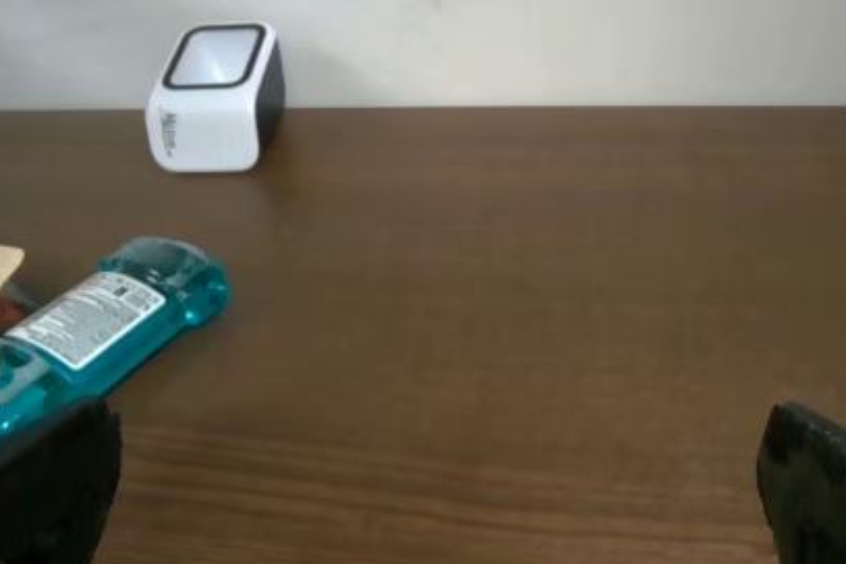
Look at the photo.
Q: Quick check: fingertips to the blue bottle, along the approach axis, how far? In cm, please. A rough figure will do.
A: 18 centimetres.
Q: how far sideways is the blue bottle from the tool tip
In cm, please. A rough figure will do.
A: Left: 17 centimetres.
